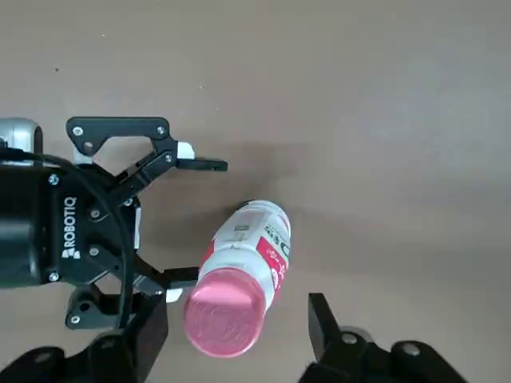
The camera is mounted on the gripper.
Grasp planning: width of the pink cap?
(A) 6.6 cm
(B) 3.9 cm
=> B
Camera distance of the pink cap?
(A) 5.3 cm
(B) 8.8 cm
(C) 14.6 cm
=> C
